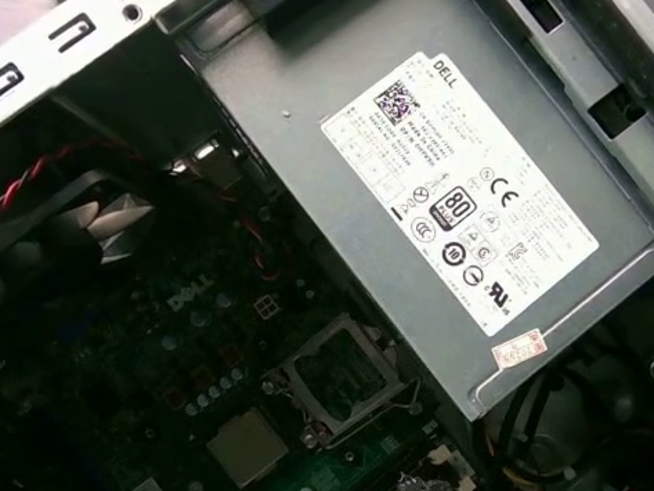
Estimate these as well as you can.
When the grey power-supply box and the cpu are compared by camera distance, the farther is the cpu.
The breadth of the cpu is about 3.4 centimeters.
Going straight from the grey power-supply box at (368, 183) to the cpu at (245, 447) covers 18.5 centimeters.
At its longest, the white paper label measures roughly 7.8 centimeters.
